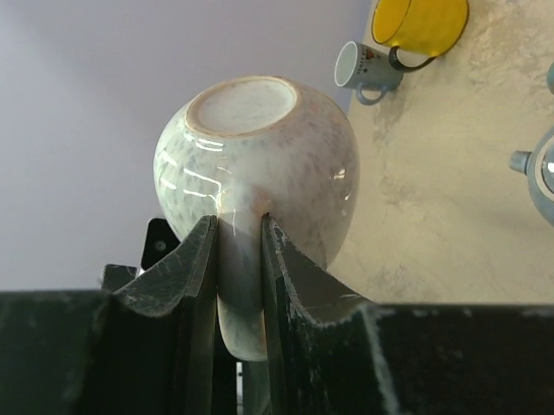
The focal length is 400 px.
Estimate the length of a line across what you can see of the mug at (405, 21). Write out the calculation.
True size ~ 11.7 cm
Edges: (374, 9), (455, 41)
Apparent size = sqrt((455 - 374)**2 + (41 - 9)**2) = 87 px
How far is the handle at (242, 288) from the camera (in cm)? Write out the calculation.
True size ~ 6.0 cm
Edges: (242, 359), (244, 184)
Apparent size = sqrt((244 - 242)**2 + (359 - 184)**2) = 175 px
Distance = focal length * true size / apparent size = 400 * 6.0 / 175 = 13.7 cm
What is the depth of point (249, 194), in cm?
13.9
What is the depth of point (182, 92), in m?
0.739
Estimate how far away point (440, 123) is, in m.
0.508
